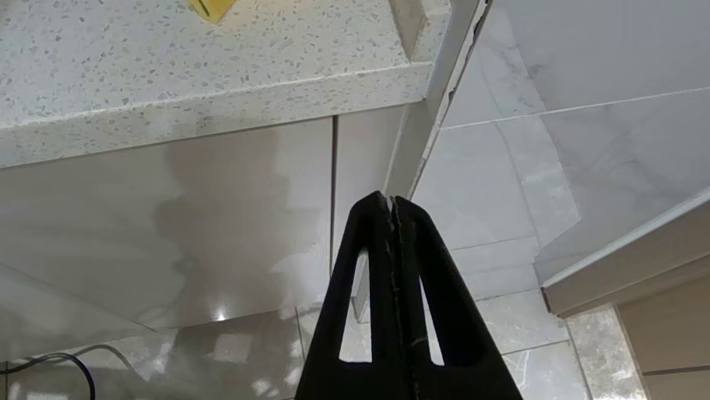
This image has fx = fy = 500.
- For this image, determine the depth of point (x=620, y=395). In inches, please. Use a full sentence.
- The camera is separated from point (x=620, y=395) by 34.3 in.
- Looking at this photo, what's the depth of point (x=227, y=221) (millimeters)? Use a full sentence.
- Point (x=227, y=221) is at a depth of 414 mm.
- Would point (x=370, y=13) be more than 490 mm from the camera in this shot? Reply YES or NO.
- NO
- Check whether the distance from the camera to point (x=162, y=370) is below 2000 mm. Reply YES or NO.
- YES
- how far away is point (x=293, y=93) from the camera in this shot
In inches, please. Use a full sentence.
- The camera sees point (x=293, y=93) at a depth of 10.6 in.
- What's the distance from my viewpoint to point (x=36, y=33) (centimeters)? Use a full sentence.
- Relative to the camera, point (x=36, y=33) sits at a depth of 27.9 cm.
